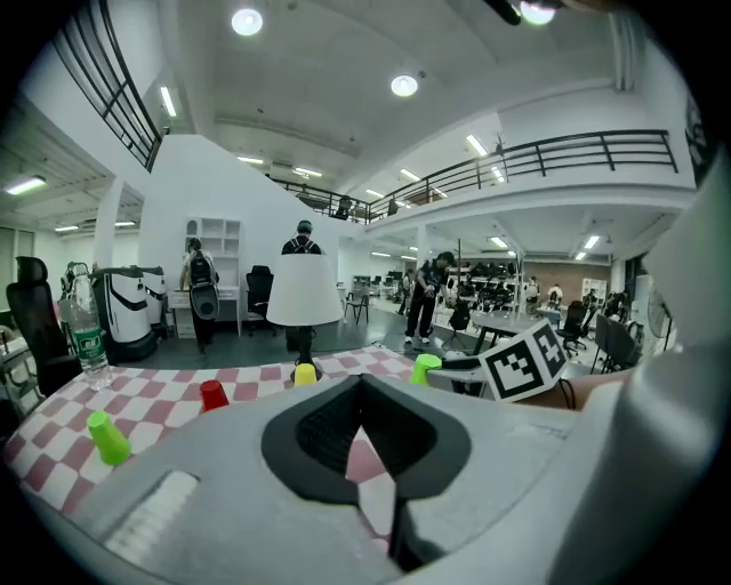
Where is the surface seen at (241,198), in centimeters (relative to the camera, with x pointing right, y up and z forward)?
(-212.5, 164.7, 255.7)

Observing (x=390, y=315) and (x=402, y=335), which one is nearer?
(x=402, y=335)

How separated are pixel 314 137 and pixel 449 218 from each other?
5452 millimetres

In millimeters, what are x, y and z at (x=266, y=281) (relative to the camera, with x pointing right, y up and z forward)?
(-1690, 142, 2936)

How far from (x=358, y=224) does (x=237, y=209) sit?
3931 mm

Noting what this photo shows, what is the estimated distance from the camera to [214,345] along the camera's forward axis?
6.419ft

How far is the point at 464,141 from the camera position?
386.9 centimetres

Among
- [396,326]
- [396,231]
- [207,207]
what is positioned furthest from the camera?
[396,231]

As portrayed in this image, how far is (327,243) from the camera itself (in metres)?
3.747

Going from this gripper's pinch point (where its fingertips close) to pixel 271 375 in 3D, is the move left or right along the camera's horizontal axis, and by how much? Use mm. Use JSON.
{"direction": "left", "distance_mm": 283}

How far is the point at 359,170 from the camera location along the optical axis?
20.166 ft

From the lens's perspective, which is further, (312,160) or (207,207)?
(312,160)

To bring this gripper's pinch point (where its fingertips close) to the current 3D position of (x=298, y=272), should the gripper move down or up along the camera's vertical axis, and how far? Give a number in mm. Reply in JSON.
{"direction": "up", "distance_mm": 94}

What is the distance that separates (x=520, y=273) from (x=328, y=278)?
3.656 m

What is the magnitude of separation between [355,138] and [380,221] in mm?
3328

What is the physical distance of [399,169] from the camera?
6.004m

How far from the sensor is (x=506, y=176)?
2525 millimetres

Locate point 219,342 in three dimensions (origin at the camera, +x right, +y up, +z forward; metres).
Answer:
(-2.064, -0.782, 2.097)

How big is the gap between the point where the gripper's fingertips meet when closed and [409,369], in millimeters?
533

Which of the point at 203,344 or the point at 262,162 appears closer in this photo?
the point at 203,344

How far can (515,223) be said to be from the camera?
2.786 meters

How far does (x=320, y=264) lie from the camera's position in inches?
17.05

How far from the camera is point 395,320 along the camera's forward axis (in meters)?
4.330

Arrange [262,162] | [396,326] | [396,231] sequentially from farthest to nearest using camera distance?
1. [262,162]
2. [396,231]
3. [396,326]

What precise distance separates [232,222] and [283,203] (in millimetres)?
1043

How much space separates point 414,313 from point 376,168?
533.9cm

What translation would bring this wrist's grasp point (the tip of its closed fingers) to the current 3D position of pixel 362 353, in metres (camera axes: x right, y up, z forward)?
(0.004, -0.211, 0.578)
